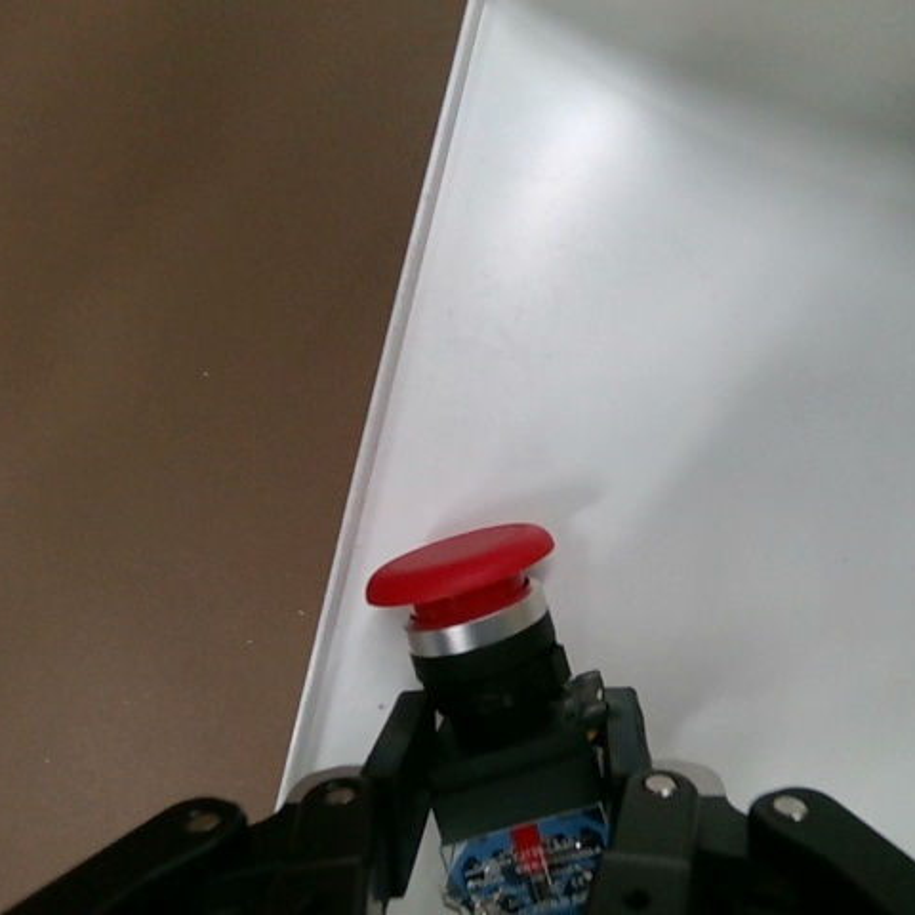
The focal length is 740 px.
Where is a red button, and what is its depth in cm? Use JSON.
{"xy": [456, 580], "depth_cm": 14.0}
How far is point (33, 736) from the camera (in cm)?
31.8
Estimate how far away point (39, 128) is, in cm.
30.7
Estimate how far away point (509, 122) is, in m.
0.191
